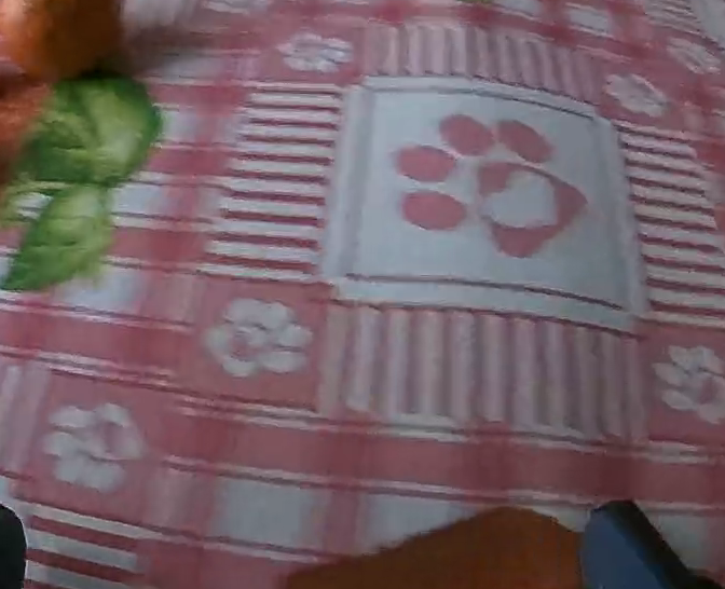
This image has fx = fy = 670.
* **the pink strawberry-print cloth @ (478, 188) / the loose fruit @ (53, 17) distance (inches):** 4.9
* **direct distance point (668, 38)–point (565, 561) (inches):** 7.1
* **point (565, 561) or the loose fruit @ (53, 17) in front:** point (565, 561)
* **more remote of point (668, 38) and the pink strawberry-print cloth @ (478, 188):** point (668, 38)
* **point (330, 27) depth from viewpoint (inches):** 7.6
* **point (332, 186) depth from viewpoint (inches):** 6.3
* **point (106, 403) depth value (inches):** 5.0
